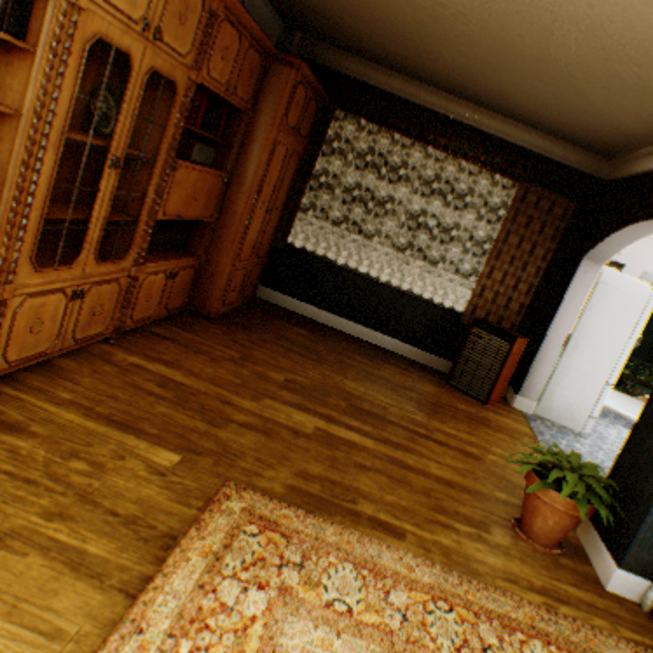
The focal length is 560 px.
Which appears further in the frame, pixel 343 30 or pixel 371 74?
pixel 371 74

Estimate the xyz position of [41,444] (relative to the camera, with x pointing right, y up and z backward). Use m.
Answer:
(-1.37, -0.58, -2.85)

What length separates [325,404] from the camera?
470cm

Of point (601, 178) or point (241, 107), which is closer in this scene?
point (241, 107)

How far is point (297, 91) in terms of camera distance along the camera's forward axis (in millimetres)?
5437

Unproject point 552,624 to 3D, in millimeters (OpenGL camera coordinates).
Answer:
(1169, -1532, -2733)

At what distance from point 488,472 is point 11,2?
4197 millimetres

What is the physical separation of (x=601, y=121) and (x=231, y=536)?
499cm

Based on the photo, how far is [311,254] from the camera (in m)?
7.49

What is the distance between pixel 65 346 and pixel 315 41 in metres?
4.93

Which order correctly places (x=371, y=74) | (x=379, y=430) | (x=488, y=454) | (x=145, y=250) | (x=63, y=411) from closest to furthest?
(x=63, y=411) < (x=145, y=250) < (x=379, y=430) < (x=488, y=454) < (x=371, y=74)

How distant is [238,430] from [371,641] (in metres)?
1.76

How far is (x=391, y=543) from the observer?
3.03m

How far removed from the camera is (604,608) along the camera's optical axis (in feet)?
10.2

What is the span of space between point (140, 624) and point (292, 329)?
4.79 meters

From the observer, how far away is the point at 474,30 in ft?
14.4

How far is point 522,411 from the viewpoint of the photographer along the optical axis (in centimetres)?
689

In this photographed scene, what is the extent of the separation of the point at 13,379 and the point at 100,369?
1.92 ft

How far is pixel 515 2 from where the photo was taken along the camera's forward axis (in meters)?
3.62

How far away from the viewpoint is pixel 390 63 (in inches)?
252

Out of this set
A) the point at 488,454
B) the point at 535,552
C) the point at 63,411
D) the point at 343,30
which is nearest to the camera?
the point at 63,411

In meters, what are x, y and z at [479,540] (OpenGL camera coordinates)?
(0.97, -1.34, -3.38)

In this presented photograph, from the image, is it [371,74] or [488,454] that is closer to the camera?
[488,454]
